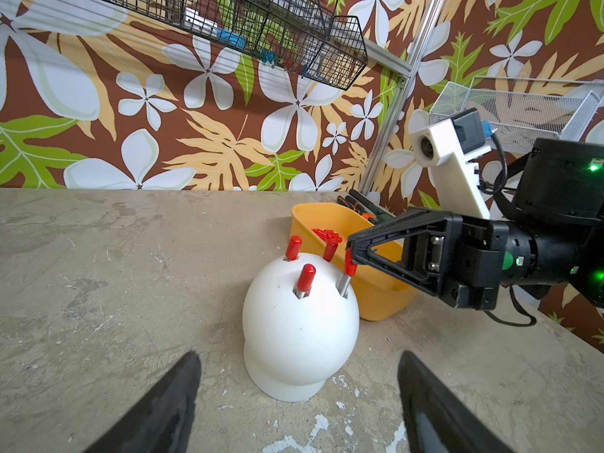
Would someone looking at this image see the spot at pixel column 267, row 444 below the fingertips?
Yes.
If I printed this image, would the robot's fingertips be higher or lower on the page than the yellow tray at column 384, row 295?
In the image, the robot's fingertips appear lower than the yellow tray at column 384, row 295.
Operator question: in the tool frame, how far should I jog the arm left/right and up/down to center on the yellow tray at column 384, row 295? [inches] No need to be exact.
It's 4 in right and 6 in down.
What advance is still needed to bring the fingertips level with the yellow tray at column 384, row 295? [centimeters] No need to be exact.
Still 20 cm.
